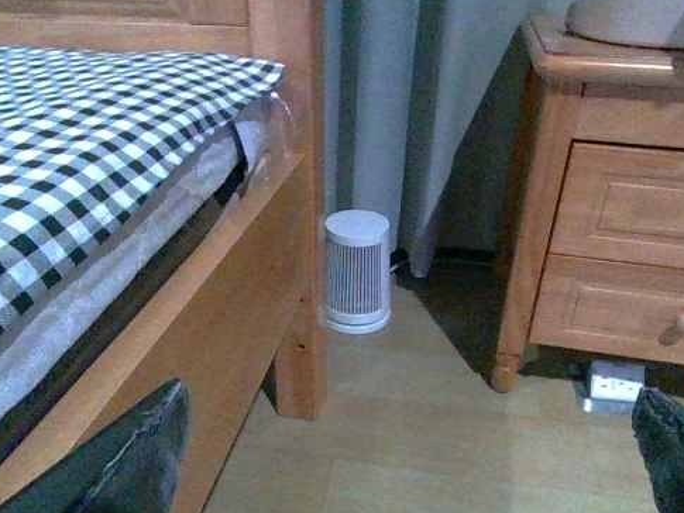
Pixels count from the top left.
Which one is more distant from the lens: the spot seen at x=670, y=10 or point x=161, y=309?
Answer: spot seen at x=670, y=10
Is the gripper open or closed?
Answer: The gripper is open, with its two dark fingers far apart.
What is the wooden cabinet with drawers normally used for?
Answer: Storing small belongings
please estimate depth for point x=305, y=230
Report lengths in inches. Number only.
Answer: 24.3
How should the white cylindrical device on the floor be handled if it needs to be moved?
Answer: Keep it upright and mind its cord
